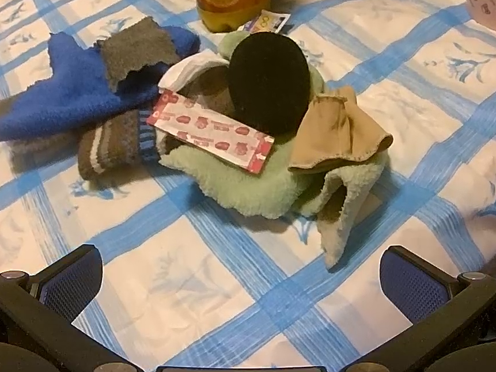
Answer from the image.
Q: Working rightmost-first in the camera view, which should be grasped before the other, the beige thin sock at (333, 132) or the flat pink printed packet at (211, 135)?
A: the beige thin sock
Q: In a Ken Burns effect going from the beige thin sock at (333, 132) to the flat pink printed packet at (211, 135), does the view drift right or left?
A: left
